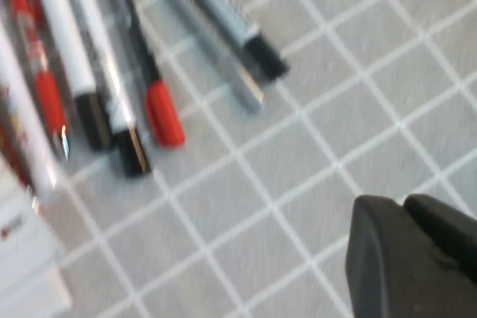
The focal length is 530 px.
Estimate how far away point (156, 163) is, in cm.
31.9
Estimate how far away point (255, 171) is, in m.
0.320
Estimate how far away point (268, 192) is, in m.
0.318
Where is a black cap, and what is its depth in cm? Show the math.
Pixel: (128, 142)
Endpoints: (125, 131), (139, 175)
Size in pixels = sqrt((139 - 125)^2 + (175 - 131)^2) = 46 px
Actual size ≈ 2.7 cm
Distance = focal length * actual size / size in pixels = 530 * 2.7 / 46 = 31.1 cm
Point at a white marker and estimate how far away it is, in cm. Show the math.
Pixel: (48, 177)
Endpoints: (1, 90), (24, 80)
Size in pixels = sqrt((24 - 1)^2 + (90 - 80)^2) = 25 px
Actual size ≈ 1.5 cm
Distance = focal length * actual size / size in pixels = 530 * 1.5 / 25 = 31.8 cm
